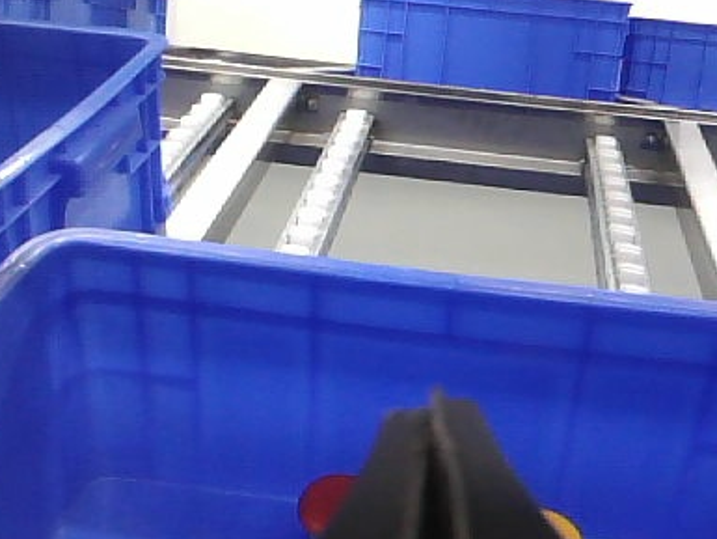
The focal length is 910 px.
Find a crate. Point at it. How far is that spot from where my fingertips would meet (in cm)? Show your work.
Where the fingertips would meet: at (431, 473), depth ≈ 11.7 cm
Crate: at (425, 34), depth ≈ 137.1 cm
Ahead = object depth − fingertip depth = 137.1 − 11.7 = 125.4 cm
Right of the fingertips ≈ -0.1 cm
Down from the fingertips ≈ -31.7 cm
Distance = √(ahead² + right² + down²) = √(125.4² + (-0.1)² + (-31.7)²) = 129.3 cm
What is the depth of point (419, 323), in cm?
45.6
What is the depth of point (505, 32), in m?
1.366
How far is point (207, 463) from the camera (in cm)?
51.4
